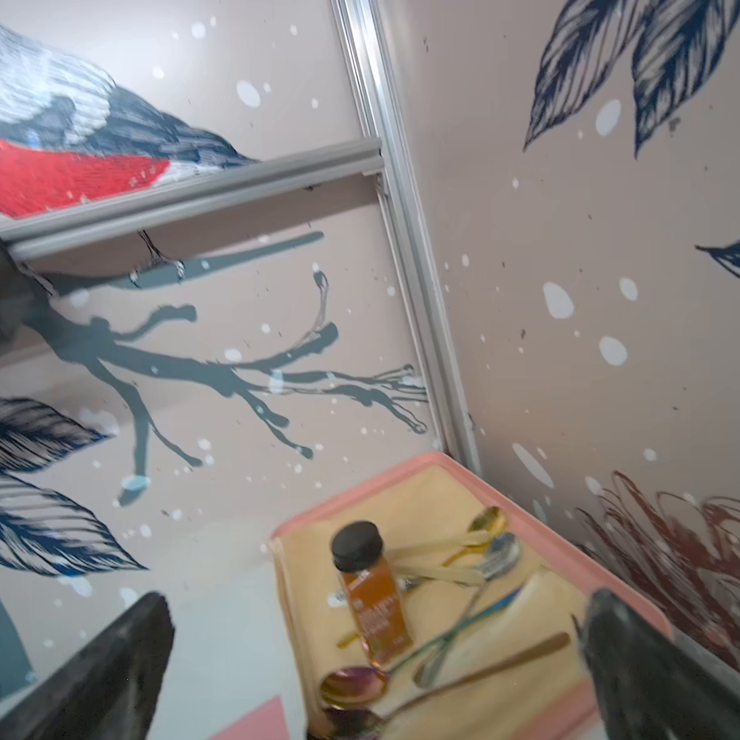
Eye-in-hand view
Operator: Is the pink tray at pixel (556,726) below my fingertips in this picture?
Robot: yes
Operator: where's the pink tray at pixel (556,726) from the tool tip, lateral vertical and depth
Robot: 4.7 inches right, 9.2 inches down and 3.5 inches forward
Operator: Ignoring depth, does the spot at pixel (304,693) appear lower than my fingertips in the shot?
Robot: yes
